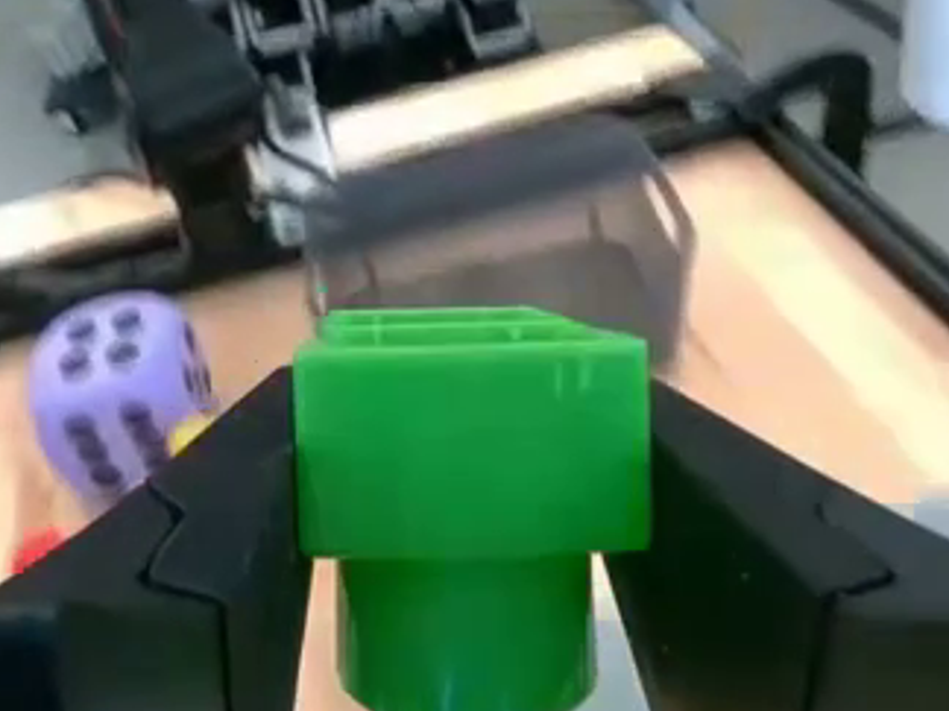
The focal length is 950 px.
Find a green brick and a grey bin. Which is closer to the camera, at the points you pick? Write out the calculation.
Green brick: pixel (473, 411), depth ≈ 8.6 cm
Grey bin: pixel (531, 217), depth ≈ 59.2 cm
Compare the depths: 8.6 < 59.2
Closer: green brick
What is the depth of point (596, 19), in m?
2.620
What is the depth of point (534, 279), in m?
0.576
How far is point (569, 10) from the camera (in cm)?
270.6
